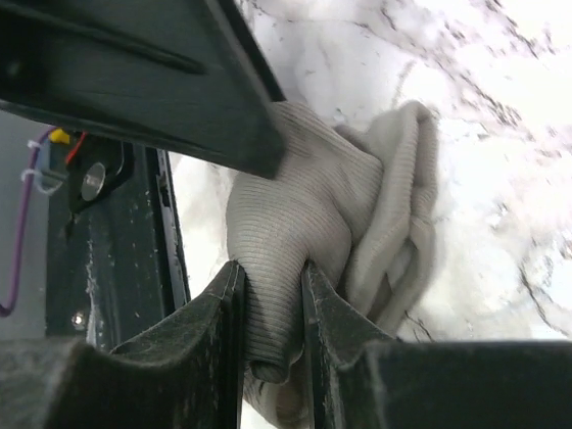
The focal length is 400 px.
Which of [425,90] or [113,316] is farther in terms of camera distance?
[113,316]

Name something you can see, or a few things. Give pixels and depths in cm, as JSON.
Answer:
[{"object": "underwear", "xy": [372, 205], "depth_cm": 15.0}, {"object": "dark rail", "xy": [115, 268], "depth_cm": 26.6}]

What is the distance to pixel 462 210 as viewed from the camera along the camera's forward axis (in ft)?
0.47

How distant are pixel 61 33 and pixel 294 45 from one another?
0.15 metres

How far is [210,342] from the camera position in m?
0.08

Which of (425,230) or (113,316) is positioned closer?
(425,230)

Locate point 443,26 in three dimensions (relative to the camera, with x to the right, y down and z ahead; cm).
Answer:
(6.8, -8.1, 17.1)

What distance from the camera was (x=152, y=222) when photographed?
0.26 meters

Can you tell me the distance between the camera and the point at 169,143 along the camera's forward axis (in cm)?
11.3

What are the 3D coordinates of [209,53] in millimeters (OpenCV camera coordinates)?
(-20, -42, 105)

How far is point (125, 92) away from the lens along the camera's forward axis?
0.11 meters

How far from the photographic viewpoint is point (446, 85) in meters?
0.16

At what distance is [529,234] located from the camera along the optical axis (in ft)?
0.42

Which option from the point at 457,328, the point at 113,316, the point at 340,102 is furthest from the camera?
the point at 113,316

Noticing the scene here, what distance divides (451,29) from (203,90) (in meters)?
0.12

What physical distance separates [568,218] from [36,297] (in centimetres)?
34.8

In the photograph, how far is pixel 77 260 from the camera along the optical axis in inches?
11.46

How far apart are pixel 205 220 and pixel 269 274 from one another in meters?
0.10
